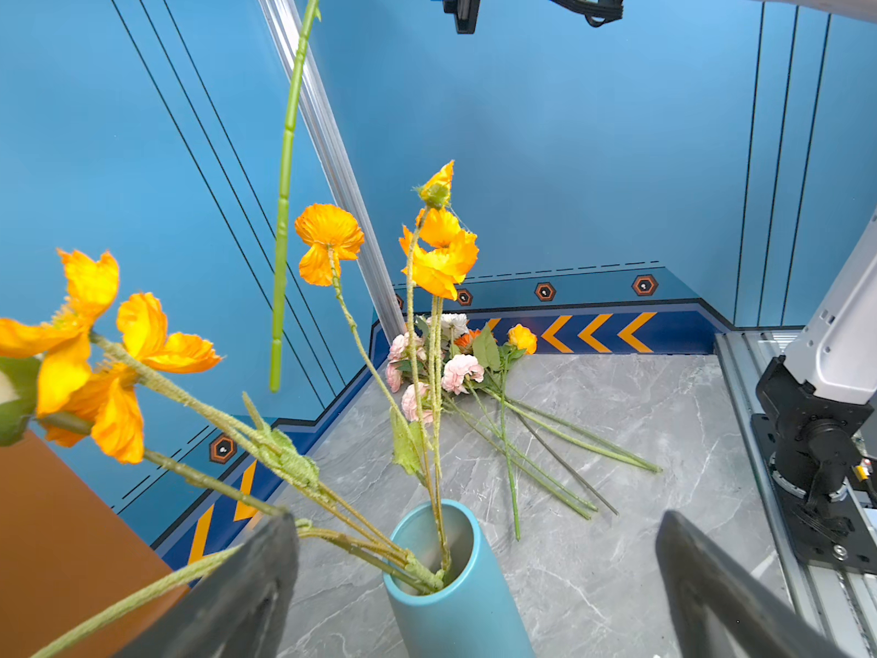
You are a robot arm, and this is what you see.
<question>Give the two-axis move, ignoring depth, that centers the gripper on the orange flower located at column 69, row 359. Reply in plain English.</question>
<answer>Translate 152 mm to the left and 14 mm up.</answer>
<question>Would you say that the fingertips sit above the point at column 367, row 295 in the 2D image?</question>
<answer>No.</answer>
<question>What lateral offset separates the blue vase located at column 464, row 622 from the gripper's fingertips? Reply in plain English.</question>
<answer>7 mm to the left, roughly.</answer>
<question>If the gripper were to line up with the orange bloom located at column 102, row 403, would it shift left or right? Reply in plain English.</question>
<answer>Looks like left.</answer>
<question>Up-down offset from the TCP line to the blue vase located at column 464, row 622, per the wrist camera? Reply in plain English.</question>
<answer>That's 180 mm down, gripper frame.</answer>
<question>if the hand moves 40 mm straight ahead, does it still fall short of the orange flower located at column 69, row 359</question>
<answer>yes</answer>
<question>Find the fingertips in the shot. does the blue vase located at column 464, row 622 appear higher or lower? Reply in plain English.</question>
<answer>In the shot, the blue vase located at column 464, row 622 appears lower than the fingertips.</answer>
